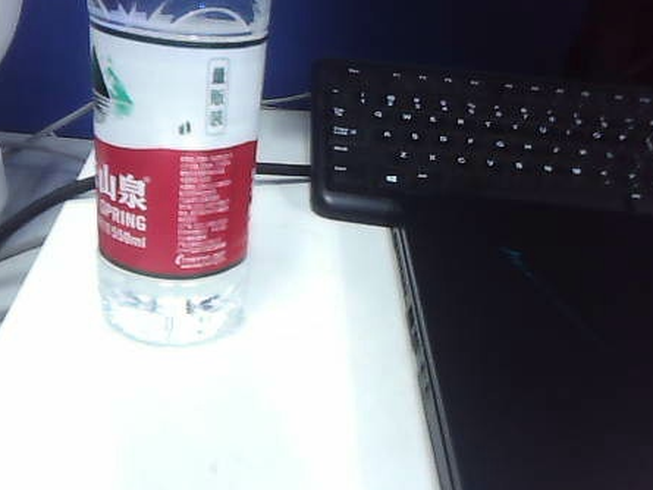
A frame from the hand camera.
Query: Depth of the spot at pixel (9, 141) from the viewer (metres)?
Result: 0.572 metres
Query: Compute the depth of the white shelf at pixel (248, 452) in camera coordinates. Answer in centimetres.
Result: 23.2 centimetres
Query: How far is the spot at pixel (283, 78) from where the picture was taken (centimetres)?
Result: 60.0 centimetres
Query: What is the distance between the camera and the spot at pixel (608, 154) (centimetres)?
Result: 45.8 centimetres
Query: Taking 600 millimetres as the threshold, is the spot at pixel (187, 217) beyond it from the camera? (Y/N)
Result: N
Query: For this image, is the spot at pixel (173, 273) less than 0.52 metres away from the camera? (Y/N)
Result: Y
